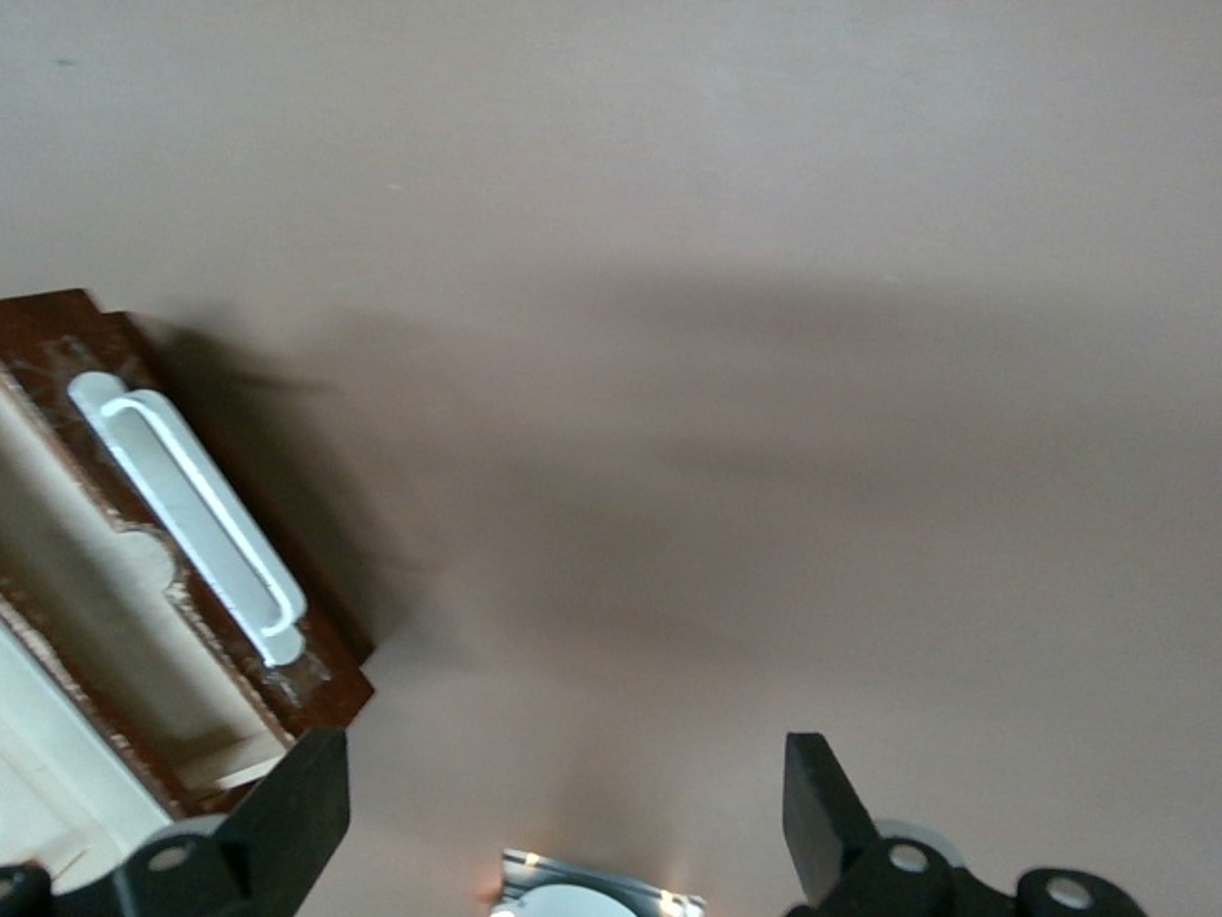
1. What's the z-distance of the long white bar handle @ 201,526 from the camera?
45.4 cm, roughly.
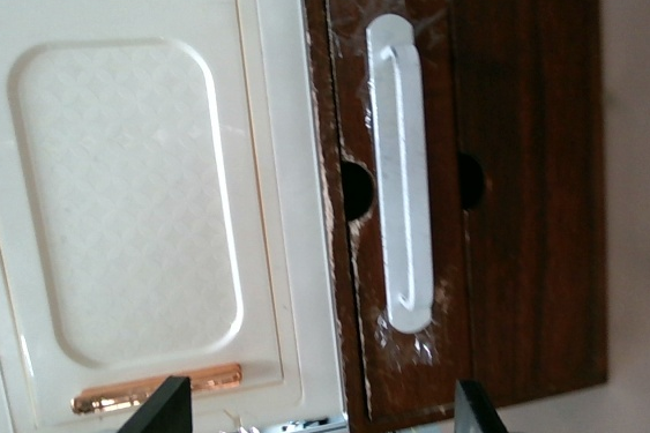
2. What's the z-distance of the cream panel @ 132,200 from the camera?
28.1 cm, roughly.
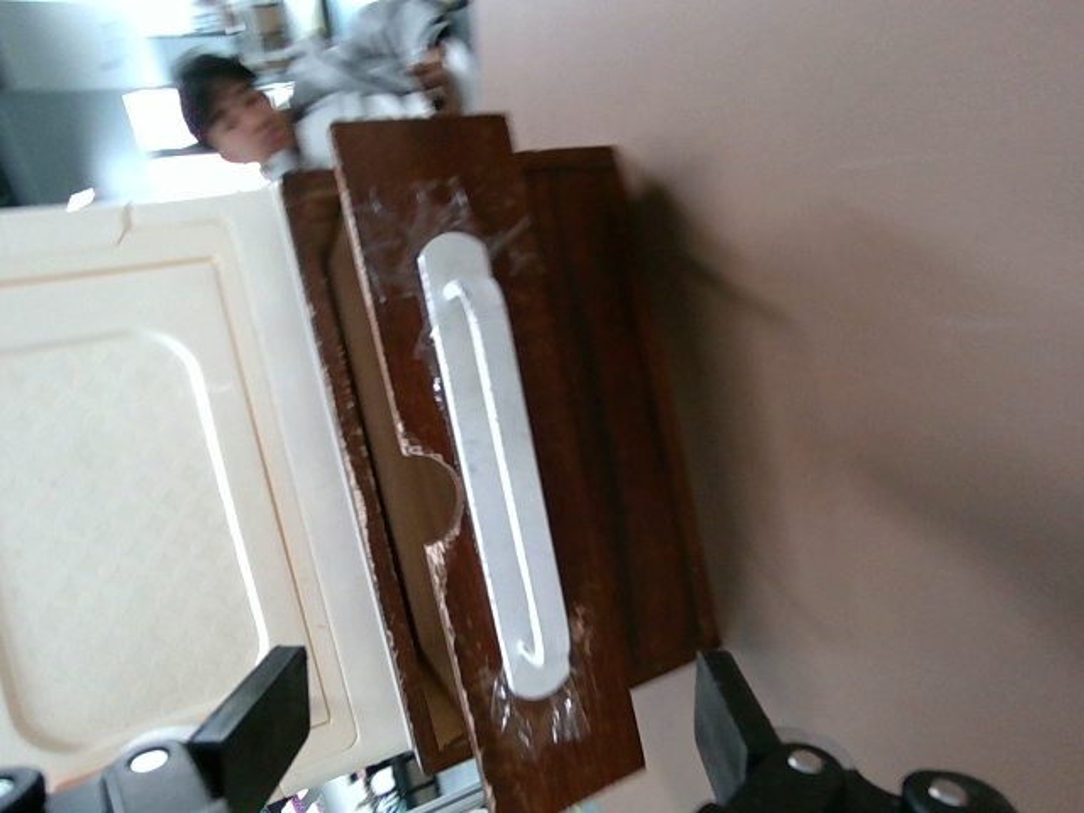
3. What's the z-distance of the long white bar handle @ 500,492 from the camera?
28.5 cm, roughly.
